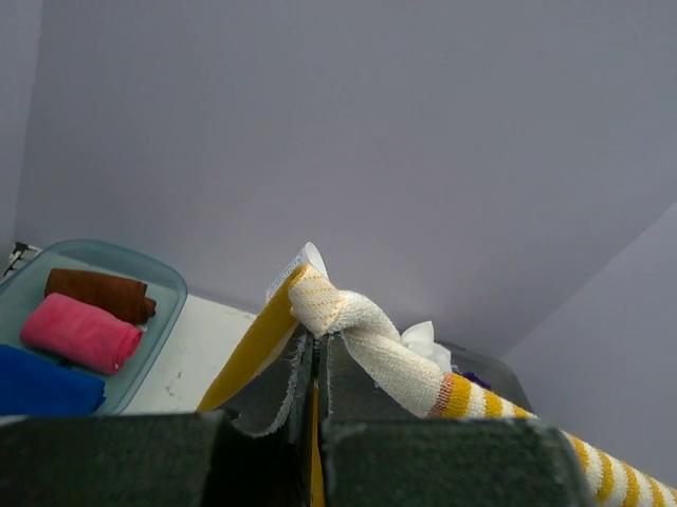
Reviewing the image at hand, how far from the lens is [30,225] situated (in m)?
0.741

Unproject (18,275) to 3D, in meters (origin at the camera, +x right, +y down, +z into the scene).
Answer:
(-0.524, 0.029, 0.654)

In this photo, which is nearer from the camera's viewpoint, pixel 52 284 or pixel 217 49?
pixel 217 49

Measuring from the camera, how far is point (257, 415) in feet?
0.232

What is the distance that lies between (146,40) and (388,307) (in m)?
0.709

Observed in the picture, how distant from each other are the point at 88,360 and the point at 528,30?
854 millimetres

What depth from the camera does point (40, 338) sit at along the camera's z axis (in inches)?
23.66

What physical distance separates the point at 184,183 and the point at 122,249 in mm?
188

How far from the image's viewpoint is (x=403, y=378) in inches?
5.39

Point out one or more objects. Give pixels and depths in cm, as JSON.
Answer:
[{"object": "blue towel", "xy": [42, 386], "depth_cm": 54.0}, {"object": "tray", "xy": [160, 280], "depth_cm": 78.1}, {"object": "brown towel", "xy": [97, 295], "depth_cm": 68.6}, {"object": "pink towel", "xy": [79, 334], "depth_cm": 61.4}]

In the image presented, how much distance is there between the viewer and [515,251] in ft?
3.055

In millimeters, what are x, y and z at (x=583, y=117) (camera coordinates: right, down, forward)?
(437, -256, 750)

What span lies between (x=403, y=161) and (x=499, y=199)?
23.0 cm

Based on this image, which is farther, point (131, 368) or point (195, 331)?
point (195, 331)

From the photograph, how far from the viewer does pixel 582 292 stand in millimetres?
1028

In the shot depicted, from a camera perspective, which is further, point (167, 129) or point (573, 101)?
point (573, 101)

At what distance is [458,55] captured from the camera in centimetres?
65.3

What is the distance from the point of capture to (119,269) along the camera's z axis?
77.3cm
